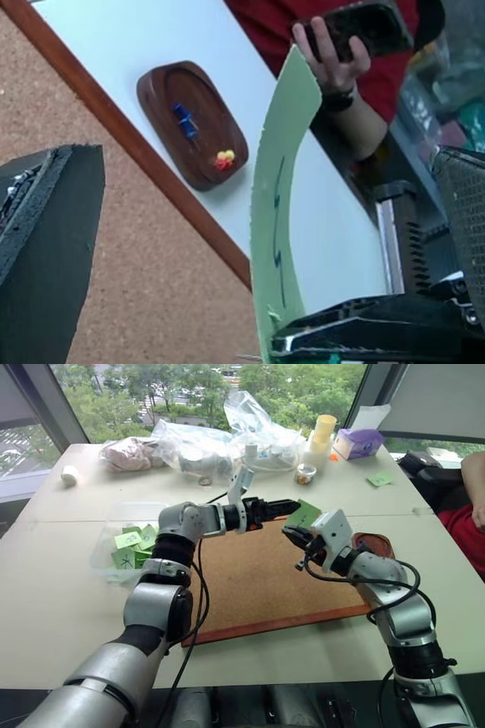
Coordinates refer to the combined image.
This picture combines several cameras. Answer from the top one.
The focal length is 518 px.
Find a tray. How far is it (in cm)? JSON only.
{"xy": [167, 90], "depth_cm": 34.9}
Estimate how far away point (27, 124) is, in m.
0.23
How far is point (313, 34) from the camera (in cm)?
63.8
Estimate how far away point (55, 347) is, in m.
0.08
